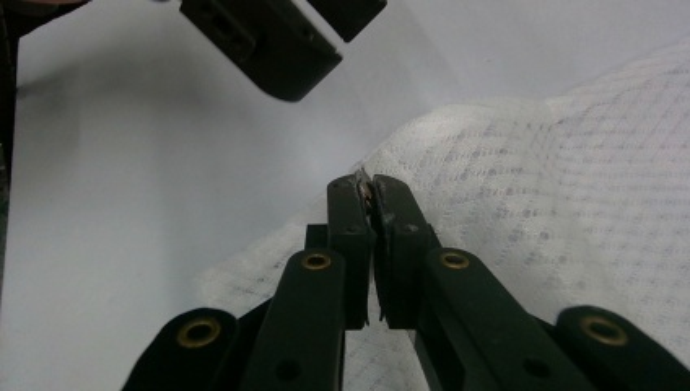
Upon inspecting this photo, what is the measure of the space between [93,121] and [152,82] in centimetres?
4.0

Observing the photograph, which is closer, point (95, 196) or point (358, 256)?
point (358, 256)

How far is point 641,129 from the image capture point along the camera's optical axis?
142mm

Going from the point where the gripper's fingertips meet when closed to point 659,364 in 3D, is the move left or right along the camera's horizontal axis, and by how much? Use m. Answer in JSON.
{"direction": "right", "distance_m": 0.035}

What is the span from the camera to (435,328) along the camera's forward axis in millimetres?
68

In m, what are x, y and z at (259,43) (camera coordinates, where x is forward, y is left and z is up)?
(0.091, 0.022, 0.039)

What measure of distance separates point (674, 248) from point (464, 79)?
0.346 ft

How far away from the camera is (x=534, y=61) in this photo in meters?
0.169

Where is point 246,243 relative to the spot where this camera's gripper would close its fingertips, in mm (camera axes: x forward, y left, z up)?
(38, 50, -14)

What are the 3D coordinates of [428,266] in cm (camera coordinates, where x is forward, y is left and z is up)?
(6.9, -1.7, -1.4)

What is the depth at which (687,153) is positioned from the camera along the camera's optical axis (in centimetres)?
13.4

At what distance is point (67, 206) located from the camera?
17.9cm

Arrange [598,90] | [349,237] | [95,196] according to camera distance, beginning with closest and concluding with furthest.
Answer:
[349,237] → [598,90] → [95,196]

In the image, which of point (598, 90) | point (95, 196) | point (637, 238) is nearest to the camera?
point (637, 238)

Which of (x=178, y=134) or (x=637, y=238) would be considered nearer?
(x=637, y=238)

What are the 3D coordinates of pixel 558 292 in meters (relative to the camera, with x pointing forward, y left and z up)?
(0.096, -0.058, -0.027)

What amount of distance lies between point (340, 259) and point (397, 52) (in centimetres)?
15.0

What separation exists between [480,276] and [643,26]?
0.597 ft

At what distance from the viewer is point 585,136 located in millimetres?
145

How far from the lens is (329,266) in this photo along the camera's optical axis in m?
0.068

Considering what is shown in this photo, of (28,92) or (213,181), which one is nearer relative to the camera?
(213,181)

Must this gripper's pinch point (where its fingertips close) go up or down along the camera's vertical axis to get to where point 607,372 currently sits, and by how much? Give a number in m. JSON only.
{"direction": "down", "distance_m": 0.018}

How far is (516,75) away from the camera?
167mm

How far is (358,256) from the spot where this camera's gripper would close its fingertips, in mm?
38

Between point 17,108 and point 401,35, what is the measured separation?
0.244 meters

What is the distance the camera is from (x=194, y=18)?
3.57 inches

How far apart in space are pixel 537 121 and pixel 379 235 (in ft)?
0.345
